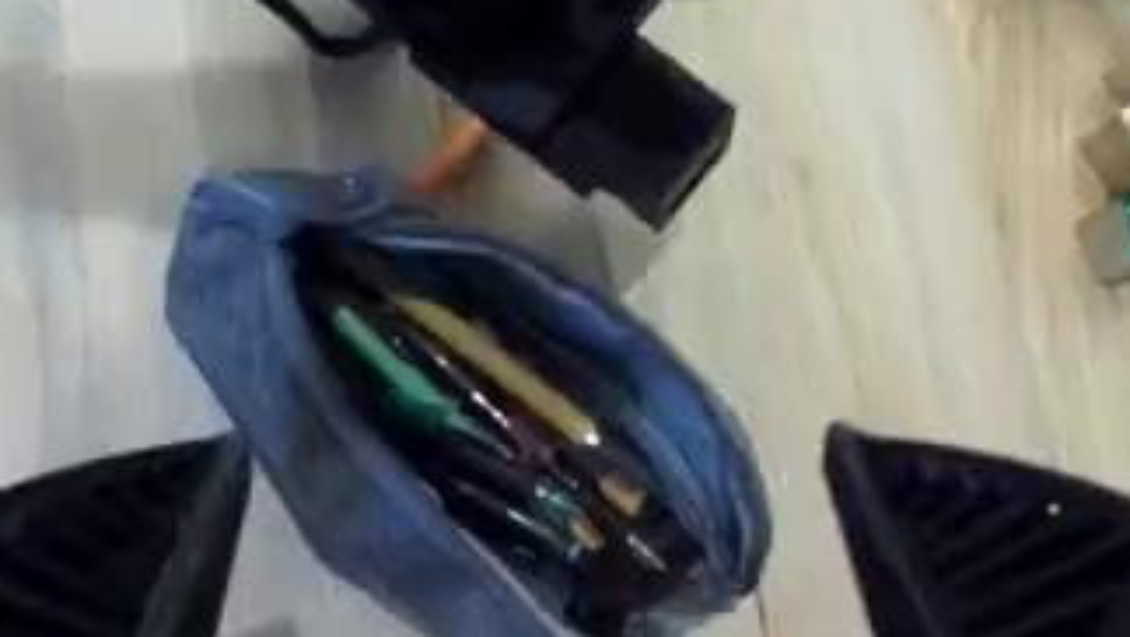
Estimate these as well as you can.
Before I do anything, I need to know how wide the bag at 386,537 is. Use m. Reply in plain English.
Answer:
The estimated width of the bag at 386,537 is 0.12 m.
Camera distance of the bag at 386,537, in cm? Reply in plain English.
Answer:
The z-distance from the camera to the bag at 386,537 is 39 cm.
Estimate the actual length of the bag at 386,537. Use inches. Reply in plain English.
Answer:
In real life, the bag at 386,537 is about 9 in long.
